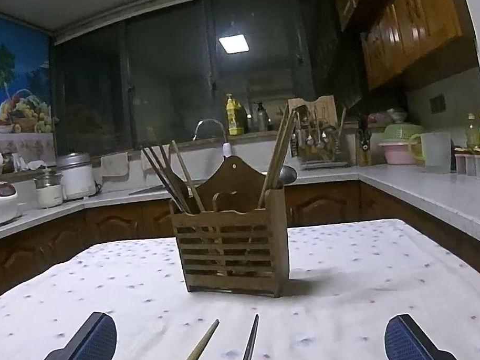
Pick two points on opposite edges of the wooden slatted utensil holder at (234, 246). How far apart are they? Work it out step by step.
Actual size ≈ 19.2 cm
Edge pixels: (225, 158), (232, 292)
Size in the image = √((232 - 225)² + (292 - 158)²) = 134 px
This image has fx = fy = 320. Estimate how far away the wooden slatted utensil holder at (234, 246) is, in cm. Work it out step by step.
Distance = focal length · actual size / size in the image = 320 · 19.2 / 134 = 45.9 cm
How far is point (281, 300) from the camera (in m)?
0.399
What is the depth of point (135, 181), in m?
2.104
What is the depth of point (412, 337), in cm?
8.5
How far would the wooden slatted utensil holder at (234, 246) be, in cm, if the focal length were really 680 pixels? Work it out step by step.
Distance = focal length · actual size / size in the image = 680 · 19.2 / 134 = 97.4 cm
